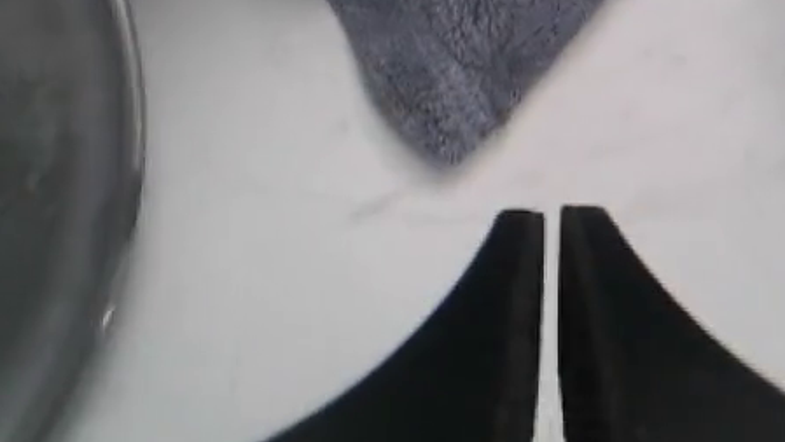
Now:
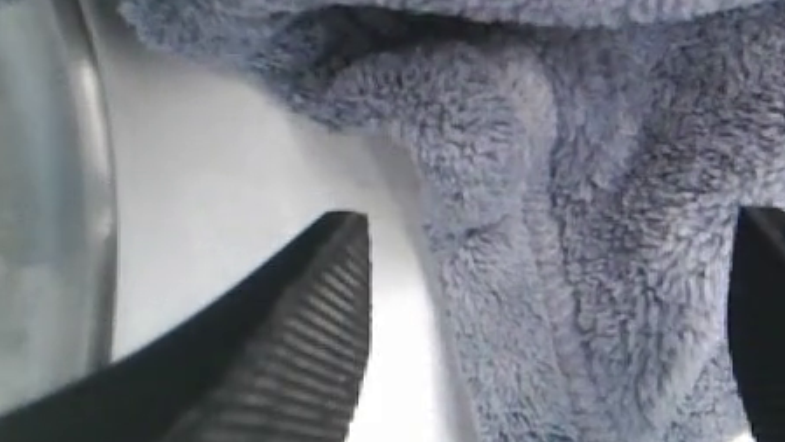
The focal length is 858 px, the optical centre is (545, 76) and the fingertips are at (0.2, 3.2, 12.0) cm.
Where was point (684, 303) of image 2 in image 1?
out of view
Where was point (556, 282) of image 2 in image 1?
out of view
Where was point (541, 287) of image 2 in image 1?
out of view
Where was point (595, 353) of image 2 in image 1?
[434, 17]
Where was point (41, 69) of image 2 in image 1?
out of view
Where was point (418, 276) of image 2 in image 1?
[326, 6]
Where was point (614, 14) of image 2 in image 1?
out of view
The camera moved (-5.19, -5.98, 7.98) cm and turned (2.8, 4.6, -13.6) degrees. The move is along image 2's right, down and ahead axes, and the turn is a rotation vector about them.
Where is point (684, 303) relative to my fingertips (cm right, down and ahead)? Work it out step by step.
Match in image 1: out of view, so can't triangulate
Estimated depth ≈ 14.3 cm
Right of the camera = (x − centre x) × depth / focal length = (684 − 545) × 14.3 / 858 = 2.3 cm
Down from the camera = (y − centre y) × depth / focal length = (303 − 76) × 14.3 / 858 = 3.8 cm
From the fingertips = (right, down, depth) − fingertips = (2.3, 3.8, 14.3) − (0.2, 3.2, 12.0) = (2.1, 0.6, 2.3) cm
Between the fingers? no
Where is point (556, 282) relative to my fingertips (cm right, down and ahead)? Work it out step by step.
Match in image 1: out of view, so can't triangulate
Estimated depth ≈ 14.9 cm
Right of the camera = (x − centre x) × depth / focal length = (556 − 545) × 14.9 / 858 = 0.2 cm
Down from the camera = (y − centre y) × depth / focal length = (282 − 76) × 14.9 / 858 = 3.6 cm
From the fingertips = (right, down, depth) − fingertips = (0.2, 3.6, 14.9) − (0.2, 3.2, 12.0) = (0.0, 0.4, 2.9) cm
Between the fingers? no
